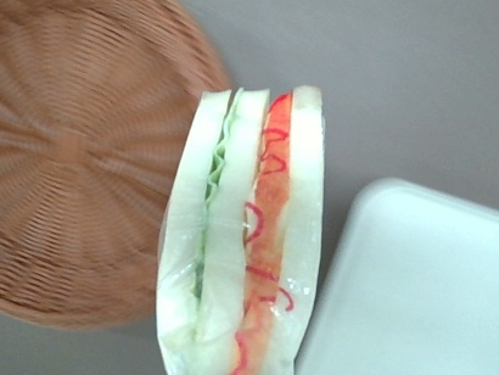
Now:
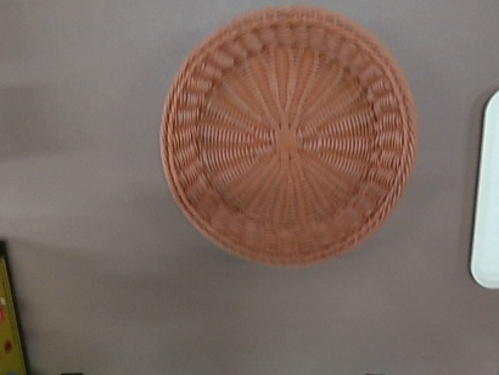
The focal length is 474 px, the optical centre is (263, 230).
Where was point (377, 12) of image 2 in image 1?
[247, 14]
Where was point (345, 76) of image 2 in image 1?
[174, 84]
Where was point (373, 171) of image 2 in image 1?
hidden
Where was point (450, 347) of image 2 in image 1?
out of view
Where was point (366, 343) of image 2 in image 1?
out of view
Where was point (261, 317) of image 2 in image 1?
out of view
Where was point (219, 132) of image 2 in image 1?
out of view
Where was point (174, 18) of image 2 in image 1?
out of view
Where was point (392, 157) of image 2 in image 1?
hidden
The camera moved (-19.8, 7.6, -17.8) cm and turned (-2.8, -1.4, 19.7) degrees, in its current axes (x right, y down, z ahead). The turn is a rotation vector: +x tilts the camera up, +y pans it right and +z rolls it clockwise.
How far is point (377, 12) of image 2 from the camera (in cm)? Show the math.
In image 1: (247, 14)
Lens distortion: small
Without the rotation = (247, 14) rotated by (2.8, 1.4, -19.7) degrees = (181, 3)
Disparity in x = 181 − 377 = -196 px
Pixels from centre = 181 − 263 = -82 px
Depth = (focal length × move right − pixels from centre × move ahead) ÷ disparity = (474 × (-19.8) − (-82) × (-17.8)) ÷ (-196) = (-9385.2 − 1459.6) ÷ (-196) = -10844.8 ÷ (-196) = 55.3 cm
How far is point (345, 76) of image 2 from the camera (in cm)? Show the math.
In image 1: (174, 84)
Lens distortion: small
Without the rotation = (174, 84) rotated by (2.8, 1.4, -19.7) degrees = (136, 97)
Disparity in x = 136 − 345 = -209 px
Pixels from centre = 136 − 263 = -127 px
Depth = (focal length × move right − pixels from centre × move ahead) ÷ disparity = (474 × (-19.8) − (-127) × (-17.8)) ÷ (-209) = (-9385.2 − 2260.6) ÷ (-209) = -11645.8 ÷ (-209) = 55.7 cm
